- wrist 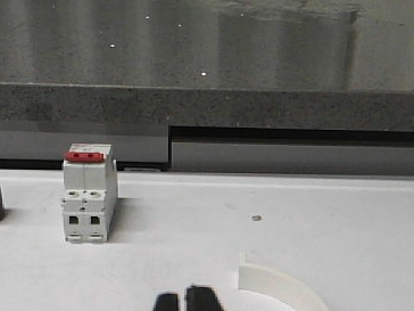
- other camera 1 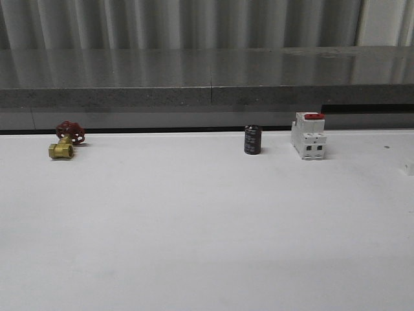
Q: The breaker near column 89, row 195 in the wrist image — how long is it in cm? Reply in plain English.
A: Roughly 8.3 cm at its longest.
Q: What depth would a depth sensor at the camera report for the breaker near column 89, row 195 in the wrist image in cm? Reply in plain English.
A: It's about 45.6 cm away.
